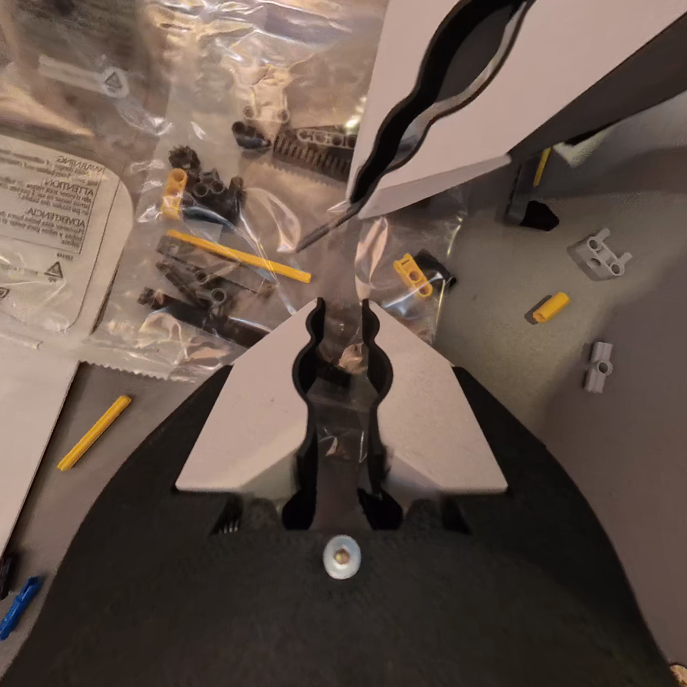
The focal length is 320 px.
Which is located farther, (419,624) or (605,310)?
(605,310)

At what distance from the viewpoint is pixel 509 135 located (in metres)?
0.089

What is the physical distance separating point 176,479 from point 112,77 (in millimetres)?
206

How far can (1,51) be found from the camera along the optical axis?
0.157m

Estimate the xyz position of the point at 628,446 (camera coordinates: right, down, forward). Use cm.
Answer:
(13.7, 4.9, 15.3)

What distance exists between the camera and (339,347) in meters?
0.151

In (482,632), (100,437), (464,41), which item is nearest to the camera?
(482,632)

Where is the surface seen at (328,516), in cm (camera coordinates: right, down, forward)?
(-0.7, 7.7, 14.3)

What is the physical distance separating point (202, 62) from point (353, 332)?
162 millimetres

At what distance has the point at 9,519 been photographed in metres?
0.135

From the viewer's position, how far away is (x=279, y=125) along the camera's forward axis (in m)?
0.160

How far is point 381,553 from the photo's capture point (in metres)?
0.050

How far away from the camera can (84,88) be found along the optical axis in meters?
0.157

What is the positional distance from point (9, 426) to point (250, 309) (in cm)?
11.5

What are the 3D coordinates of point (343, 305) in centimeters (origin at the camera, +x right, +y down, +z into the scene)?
(0.0, -1.9, 15.3)

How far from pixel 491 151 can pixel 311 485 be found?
143mm

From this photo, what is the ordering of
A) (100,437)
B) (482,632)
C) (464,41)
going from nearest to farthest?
(482,632) → (464,41) → (100,437)

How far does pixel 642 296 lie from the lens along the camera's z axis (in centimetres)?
16.0

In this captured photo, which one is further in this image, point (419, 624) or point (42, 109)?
point (42, 109)

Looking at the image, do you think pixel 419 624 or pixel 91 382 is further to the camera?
pixel 91 382

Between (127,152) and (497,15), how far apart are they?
167 millimetres

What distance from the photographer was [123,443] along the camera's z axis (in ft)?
0.470

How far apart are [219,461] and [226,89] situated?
185 millimetres
